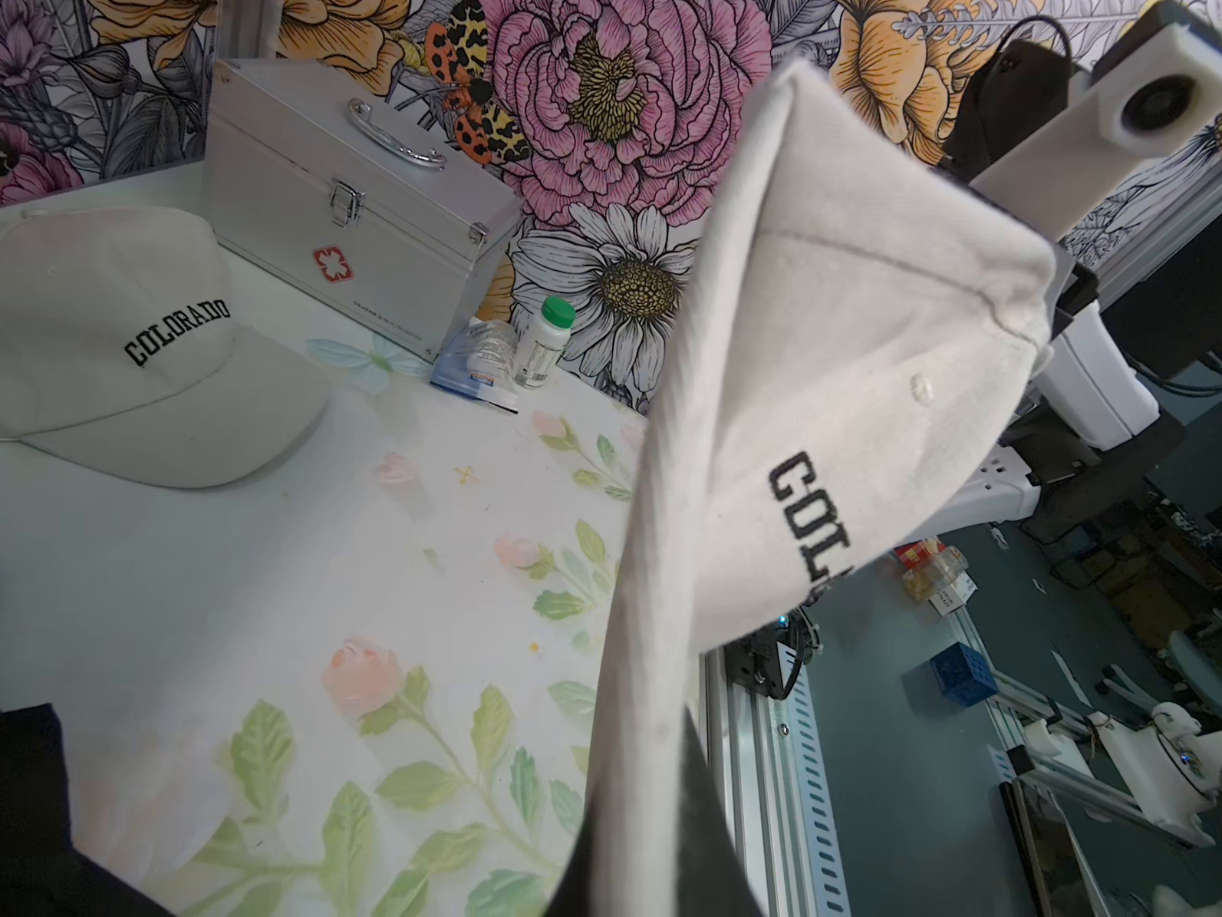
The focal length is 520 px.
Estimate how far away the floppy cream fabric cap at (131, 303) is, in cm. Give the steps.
Real span: about 19.2 cm
Opposite edges: (131, 208), (131, 479)
Span in pixels = 479 - 208 = 271 px
Depth = focal length * real span / span in pixels = 520 * 19.2 / 271 = 36.8 cm
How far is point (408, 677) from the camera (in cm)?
36.7
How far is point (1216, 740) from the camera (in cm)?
79.2
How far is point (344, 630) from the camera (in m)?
0.365
